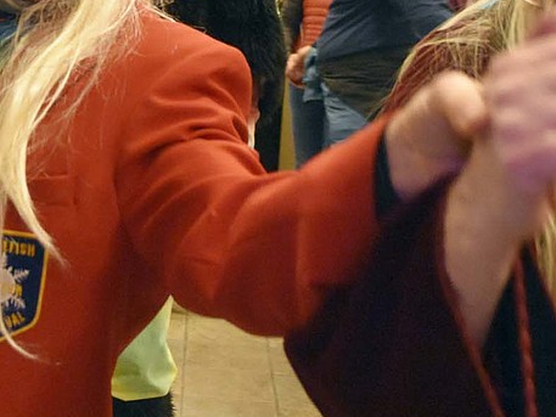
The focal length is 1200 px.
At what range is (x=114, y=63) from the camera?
132cm

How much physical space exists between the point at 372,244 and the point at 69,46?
567 millimetres

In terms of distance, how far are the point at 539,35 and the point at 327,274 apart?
0.26 metres

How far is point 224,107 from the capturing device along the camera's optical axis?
1.27m

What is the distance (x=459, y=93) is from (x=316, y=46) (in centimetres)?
373

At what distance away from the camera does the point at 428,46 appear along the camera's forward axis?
1354 millimetres

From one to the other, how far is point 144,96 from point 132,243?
157 millimetres

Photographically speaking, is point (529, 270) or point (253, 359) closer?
point (529, 270)

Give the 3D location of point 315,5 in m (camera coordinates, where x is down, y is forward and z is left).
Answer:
(-0.89, 5.22, -0.17)

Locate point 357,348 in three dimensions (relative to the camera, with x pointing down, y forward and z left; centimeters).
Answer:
(11, 94, -6)

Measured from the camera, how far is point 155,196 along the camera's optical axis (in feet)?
3.89

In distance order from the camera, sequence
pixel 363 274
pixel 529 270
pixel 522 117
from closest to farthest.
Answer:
1. pixel 522 117
2. pixel 363 274
3. pixel 529 270

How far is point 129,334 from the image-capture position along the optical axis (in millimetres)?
1390

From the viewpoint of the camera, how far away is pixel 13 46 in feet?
4.62

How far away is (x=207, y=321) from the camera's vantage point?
5040 mm

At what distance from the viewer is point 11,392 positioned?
1252mm

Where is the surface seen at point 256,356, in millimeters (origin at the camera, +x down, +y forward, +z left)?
(566, 4689, 85)

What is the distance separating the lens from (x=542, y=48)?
77 cm

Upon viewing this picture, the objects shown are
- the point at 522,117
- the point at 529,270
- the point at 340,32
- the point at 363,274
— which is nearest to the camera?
the point at 522,117

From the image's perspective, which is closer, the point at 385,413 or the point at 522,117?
the point at 522,117

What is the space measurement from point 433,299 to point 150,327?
1700 millimetres

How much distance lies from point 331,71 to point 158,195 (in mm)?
3239

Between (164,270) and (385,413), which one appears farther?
(164,270)
